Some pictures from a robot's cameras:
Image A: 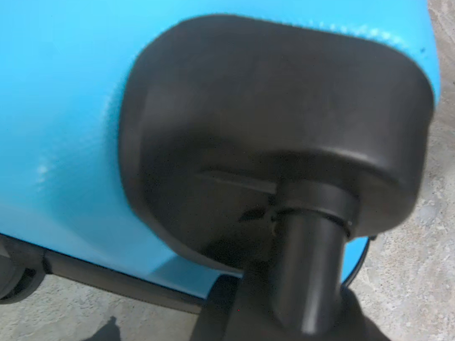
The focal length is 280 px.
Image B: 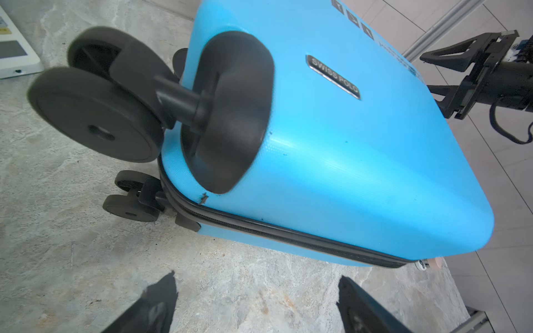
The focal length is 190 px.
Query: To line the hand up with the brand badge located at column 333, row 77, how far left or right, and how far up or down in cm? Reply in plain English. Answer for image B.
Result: 6.3 cm to the right and 8.7 cm up, then it's aligned.
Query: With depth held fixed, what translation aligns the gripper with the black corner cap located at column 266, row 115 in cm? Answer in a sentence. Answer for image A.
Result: Shift it 0.6 cm to the right and 7.1 cm up.
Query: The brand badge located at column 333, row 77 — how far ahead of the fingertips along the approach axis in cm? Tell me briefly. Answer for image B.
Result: 10.4 cm more.
